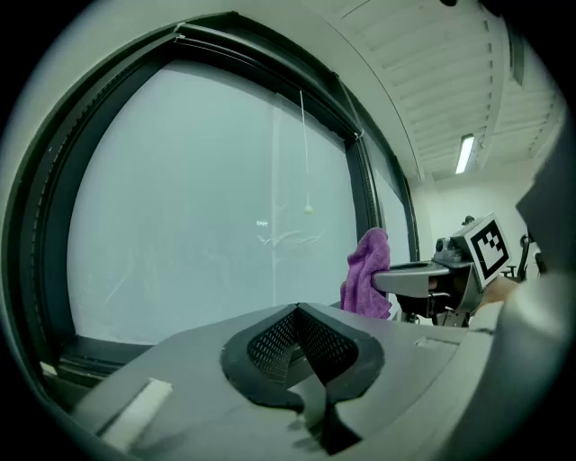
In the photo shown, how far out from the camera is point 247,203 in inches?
10.45

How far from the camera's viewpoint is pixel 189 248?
191 mm

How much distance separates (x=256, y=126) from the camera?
0.991 ft

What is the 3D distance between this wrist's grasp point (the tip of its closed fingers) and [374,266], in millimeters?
117

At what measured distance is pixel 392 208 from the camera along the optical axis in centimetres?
106.0

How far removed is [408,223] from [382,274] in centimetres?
195.9

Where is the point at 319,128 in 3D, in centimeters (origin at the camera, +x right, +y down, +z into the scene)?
(12.9, -43.6, 49.1)

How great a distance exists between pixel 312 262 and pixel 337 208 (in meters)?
0.22

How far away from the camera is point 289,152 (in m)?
0.36

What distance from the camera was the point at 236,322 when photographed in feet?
0.24

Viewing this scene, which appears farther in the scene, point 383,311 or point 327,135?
point 327,135

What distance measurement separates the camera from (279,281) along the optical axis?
28.3 cm

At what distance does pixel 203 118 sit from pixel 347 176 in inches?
22.12

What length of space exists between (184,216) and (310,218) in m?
0.29

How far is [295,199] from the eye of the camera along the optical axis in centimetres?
34.5

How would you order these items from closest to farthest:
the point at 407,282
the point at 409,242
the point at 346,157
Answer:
the point at 407,282
the point at 346,157
the point at 409,242

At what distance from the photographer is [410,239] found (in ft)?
4.59

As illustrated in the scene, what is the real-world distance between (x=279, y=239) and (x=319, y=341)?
0.24 meters

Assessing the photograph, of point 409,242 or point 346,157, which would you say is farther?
point 409,242

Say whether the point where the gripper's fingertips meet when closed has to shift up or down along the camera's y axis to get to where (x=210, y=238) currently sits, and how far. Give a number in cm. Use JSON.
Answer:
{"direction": "up", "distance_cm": 4.0}

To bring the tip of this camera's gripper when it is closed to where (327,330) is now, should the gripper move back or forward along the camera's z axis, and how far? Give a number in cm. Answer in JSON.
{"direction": "back", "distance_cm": 4.2}

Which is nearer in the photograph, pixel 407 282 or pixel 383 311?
pixel 407 282

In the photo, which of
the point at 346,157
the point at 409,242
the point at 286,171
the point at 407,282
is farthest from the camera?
the point at 409,242

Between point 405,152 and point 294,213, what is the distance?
2.33 metres

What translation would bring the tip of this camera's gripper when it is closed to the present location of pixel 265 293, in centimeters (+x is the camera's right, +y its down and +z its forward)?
(-5.8, 7.4, 14.9)

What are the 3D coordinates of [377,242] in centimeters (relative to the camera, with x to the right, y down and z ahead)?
(12.3, 1.7, 17.0)

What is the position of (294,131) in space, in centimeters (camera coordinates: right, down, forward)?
(1.7, -32.5, 39.0)
